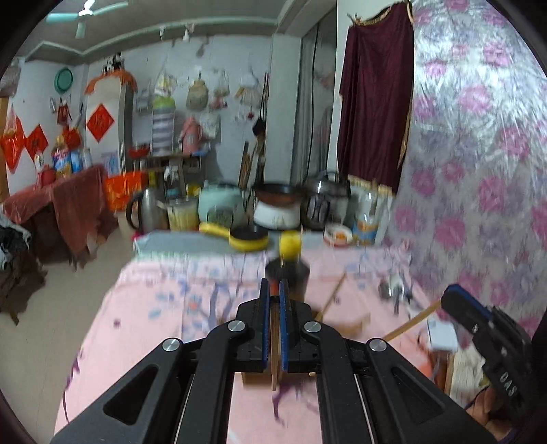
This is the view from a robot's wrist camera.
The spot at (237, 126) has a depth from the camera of 84.2 inches.
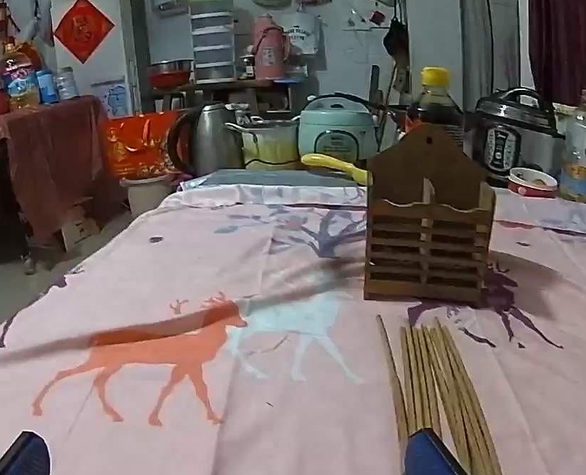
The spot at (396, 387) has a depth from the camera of 13.9 inches.
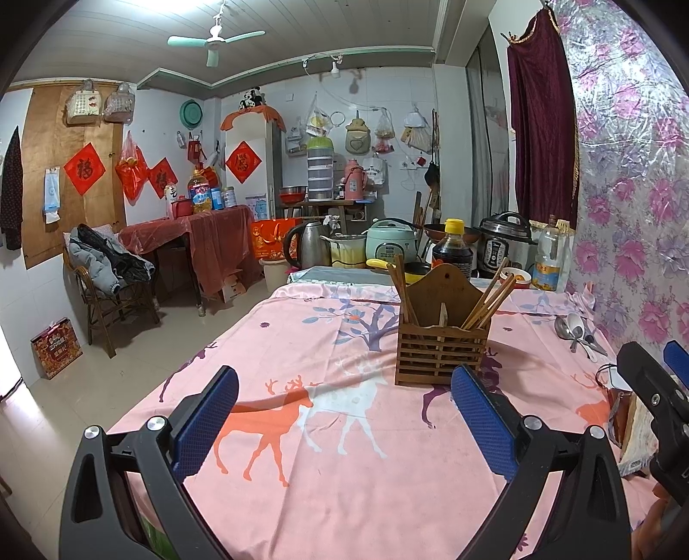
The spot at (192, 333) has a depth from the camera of 62.9 inches.
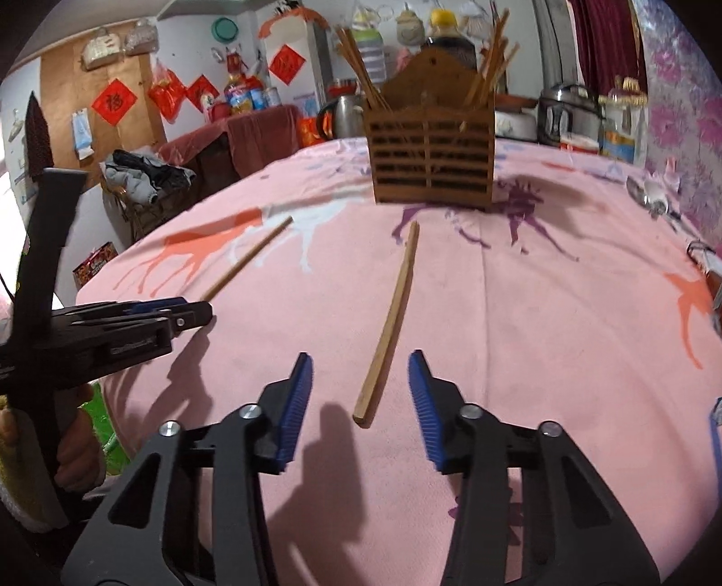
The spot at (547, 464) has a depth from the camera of 1.9 inches.
